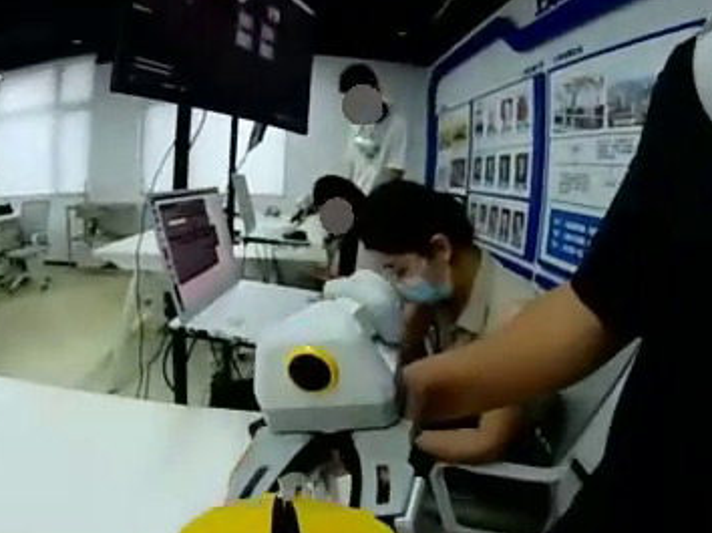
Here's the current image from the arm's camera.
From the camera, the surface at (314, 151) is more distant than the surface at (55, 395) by 397.6cm.
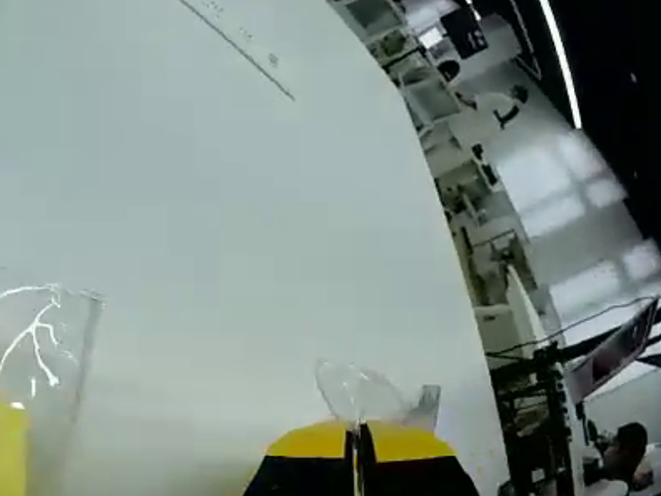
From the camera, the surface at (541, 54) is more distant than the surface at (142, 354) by 427.3cm.
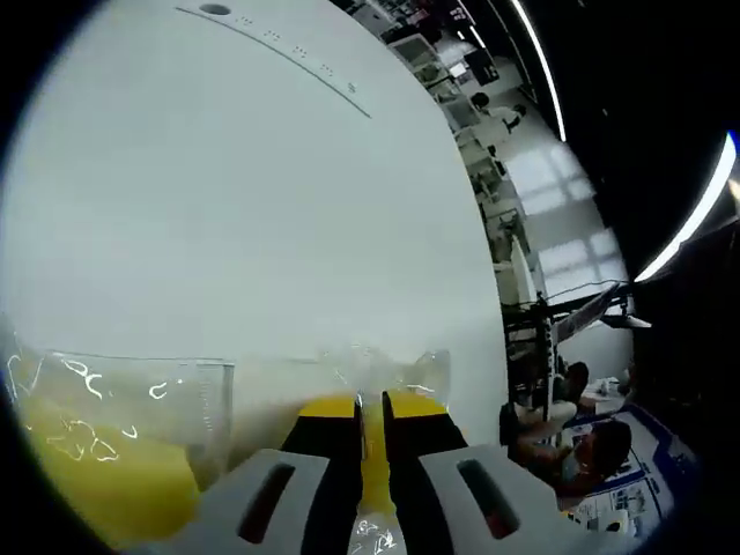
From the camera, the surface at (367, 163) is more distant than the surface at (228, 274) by 12.0cm.
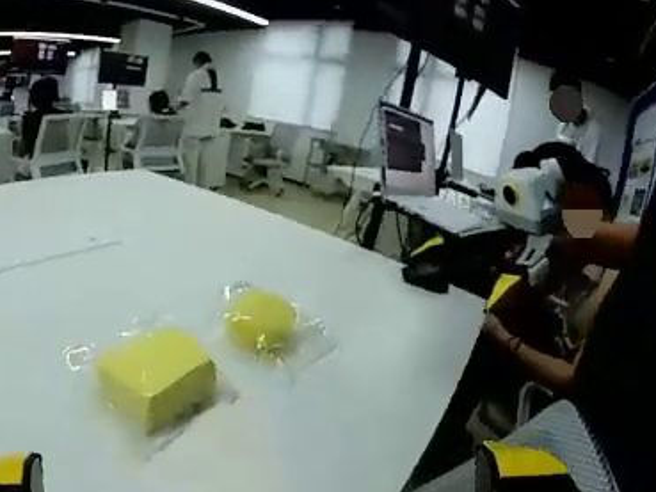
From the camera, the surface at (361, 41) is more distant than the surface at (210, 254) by 405.8cm.
